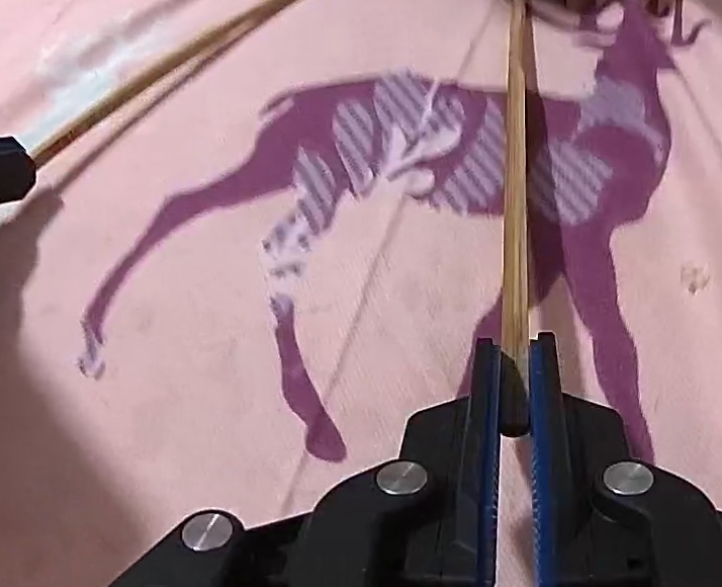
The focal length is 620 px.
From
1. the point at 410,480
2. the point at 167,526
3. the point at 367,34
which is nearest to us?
the point at 410,480

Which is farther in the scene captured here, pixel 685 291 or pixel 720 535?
pixel 685 291

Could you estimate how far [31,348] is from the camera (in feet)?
0.584

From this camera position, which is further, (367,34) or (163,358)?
(367,34)

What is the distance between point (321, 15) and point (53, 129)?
5.05 inches

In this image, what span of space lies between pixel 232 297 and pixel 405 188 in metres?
0.060

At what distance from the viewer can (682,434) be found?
0.123 meters

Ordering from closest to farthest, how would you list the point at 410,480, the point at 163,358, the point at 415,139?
the point at 410,480
the point at 163,358
the point at 415,139

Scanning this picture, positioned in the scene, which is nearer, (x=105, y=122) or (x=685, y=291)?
(x=685, y=291)

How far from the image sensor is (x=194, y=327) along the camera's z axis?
0.170m

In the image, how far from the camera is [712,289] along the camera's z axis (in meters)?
0.139

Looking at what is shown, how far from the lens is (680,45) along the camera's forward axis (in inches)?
7.56

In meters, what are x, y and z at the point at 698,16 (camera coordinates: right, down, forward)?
(0.128, -0.107, 0.198)

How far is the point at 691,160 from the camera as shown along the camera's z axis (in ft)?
0.532

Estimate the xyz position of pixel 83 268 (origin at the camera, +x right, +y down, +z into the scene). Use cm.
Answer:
(-9.3, -0.5, 19.2)

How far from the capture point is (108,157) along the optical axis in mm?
221

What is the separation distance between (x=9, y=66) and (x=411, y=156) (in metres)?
0.250

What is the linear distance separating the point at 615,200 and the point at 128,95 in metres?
0.193

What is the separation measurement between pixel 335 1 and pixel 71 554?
0.234 metres

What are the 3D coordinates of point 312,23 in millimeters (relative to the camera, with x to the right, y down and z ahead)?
(-24, -111, 246)

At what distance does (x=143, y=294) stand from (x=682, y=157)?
0.547 feet

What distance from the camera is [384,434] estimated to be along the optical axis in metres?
0.142

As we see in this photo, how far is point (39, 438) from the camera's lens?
160 millimetres
